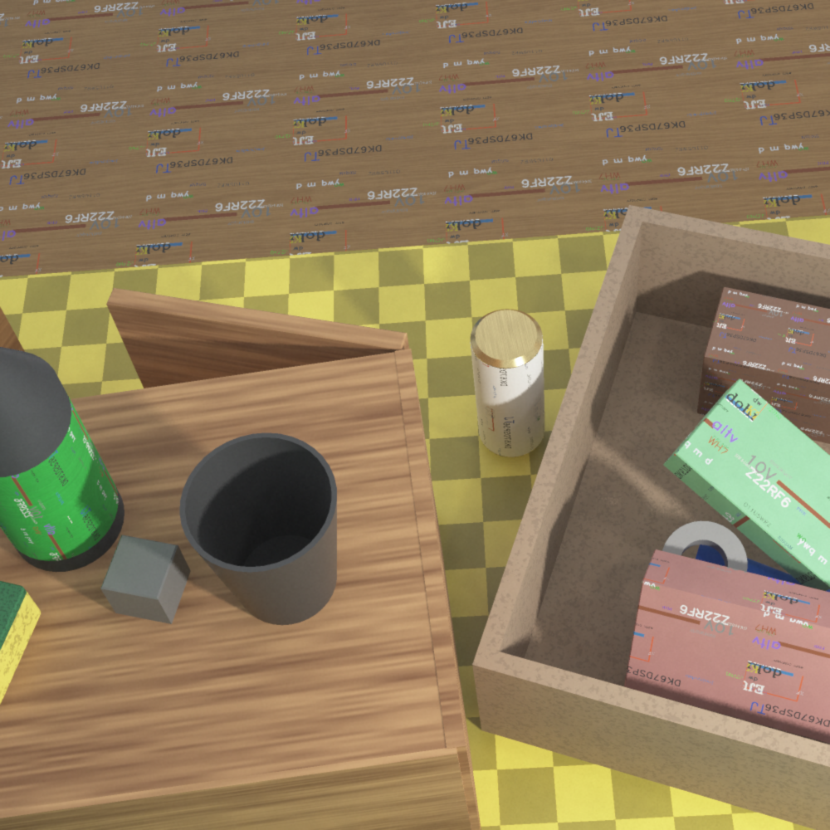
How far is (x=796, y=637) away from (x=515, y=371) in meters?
0.28

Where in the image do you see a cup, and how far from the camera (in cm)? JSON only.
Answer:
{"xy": [266, 524], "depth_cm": 85.2}

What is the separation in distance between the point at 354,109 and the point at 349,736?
165.3 centimetres

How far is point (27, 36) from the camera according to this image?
8.107ft

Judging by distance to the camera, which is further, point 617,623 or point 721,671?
point 617,623

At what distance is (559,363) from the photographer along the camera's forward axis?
1200 millimetres

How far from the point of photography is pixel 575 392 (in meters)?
1.04

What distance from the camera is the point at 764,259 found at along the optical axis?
110.9 centimetres

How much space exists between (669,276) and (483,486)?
22.6 cm

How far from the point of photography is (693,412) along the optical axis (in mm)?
1160

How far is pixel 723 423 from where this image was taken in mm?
994

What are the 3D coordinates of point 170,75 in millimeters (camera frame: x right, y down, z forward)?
(-403, -560, 2390)

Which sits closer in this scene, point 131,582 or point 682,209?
point 131,582

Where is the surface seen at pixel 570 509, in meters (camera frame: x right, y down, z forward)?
(0.119, 0.072, 1.113)

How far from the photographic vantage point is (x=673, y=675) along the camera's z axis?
95.8cm

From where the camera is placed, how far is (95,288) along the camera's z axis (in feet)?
4.22

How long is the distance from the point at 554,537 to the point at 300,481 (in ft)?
0.99
